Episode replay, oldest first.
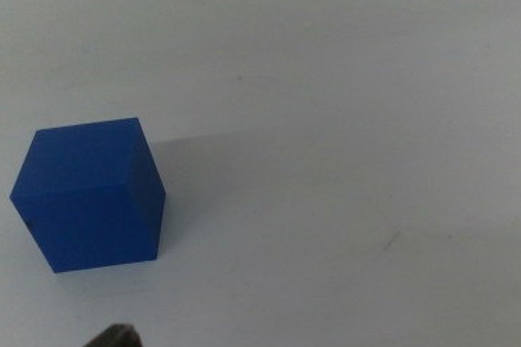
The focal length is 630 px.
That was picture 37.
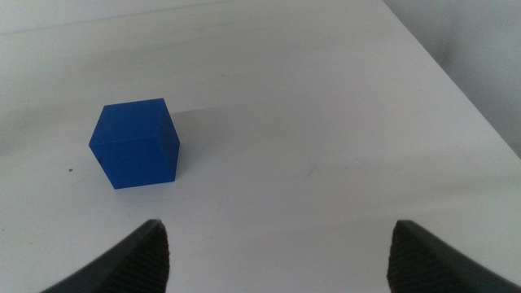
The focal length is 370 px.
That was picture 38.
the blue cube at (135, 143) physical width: 2.9 inches.
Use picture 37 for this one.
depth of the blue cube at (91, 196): 10.9 inches.
